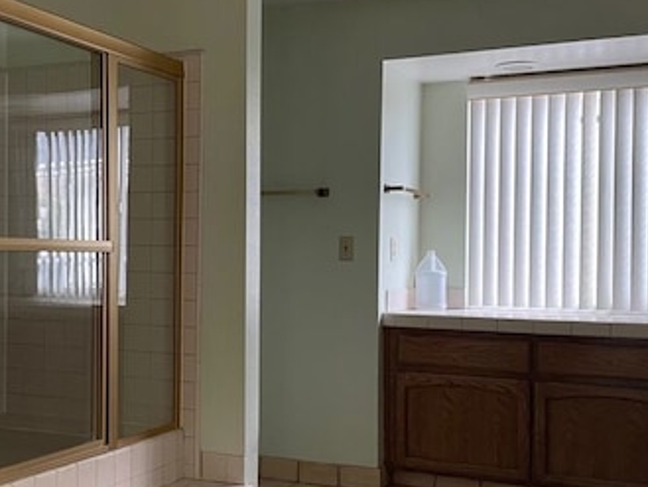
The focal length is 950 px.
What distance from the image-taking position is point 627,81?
4.57 metres

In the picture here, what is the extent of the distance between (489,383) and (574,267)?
2.61 feet

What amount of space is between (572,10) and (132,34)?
1.82 metres

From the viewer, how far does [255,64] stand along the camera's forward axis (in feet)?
12.2

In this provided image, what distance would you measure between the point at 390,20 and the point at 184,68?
3.71 ft

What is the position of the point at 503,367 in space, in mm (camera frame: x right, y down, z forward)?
(773, 542, 4267)

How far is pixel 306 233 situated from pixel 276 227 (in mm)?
149

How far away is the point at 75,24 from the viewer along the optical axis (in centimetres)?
314

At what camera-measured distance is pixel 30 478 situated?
2826 millimetres

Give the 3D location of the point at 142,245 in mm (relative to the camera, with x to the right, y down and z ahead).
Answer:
(-690, 7, 3588)

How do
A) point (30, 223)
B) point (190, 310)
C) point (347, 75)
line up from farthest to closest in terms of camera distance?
point (347, 75)
point (190, 310)
point (30, 223)

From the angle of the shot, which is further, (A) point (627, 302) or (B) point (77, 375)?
(A) point (627, 302)

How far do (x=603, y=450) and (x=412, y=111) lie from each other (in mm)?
1875

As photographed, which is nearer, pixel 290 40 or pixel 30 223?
pixel 30 223

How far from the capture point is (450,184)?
4991 millimetres

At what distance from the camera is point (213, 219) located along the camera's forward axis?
12.1ft

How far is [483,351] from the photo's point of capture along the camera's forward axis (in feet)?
14.1

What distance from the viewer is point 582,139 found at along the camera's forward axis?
4.70 m

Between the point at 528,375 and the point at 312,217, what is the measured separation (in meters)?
1.19

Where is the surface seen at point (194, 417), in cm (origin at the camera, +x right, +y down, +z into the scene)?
(-51, 68, 369)

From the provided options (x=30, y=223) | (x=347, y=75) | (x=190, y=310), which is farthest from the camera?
(x=347, y=75)

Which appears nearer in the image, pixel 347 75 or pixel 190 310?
pixel 190 310

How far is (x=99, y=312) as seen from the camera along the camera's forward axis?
11.0ft
